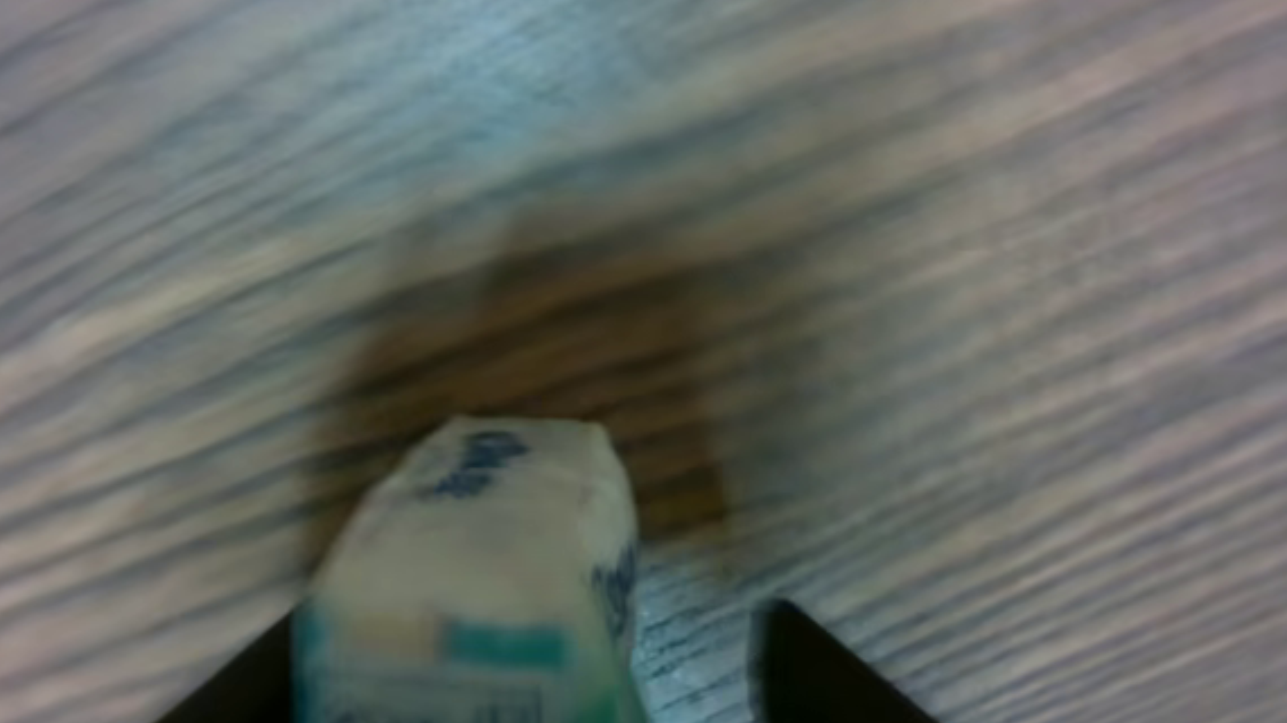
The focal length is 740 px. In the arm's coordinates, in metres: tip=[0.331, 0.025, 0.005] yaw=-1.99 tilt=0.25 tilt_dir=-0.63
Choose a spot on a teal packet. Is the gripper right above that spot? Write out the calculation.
Teal packet: pixel (466, 615)
Going straight down, the gripper lands at: (566, 588)
Error right in the image ≈ -0.010 m
Error up in the image ≈ 0.022 m, ignoring height (the point only appears below the landing spot because of the viewpoint)
Image right, in the arm's axes = (cos(yaw), sin(yaw)) = (cos(-1.99), sin(-1.99)) = (-0.407, -0.913)
Image up, in the arm's axes = (-sin(yaw), cos(yaw)) = (0.913, -0.407)
Move = error right * image right + error up * image up = -0.010 * (-0.407, -0.913) + 0.022 * (0.913, -0.407) = (0.024, 0.000) m
Goal = tip + move = (0.331, 0.025) + (0.024, 0.000) = (0.355, 0.025) m
Distance to move = sqrt(0.024^2 + 0.000^2) = 0.024 m
Lined up (within 0.02 m)? 0.024 >= 0.02, so no
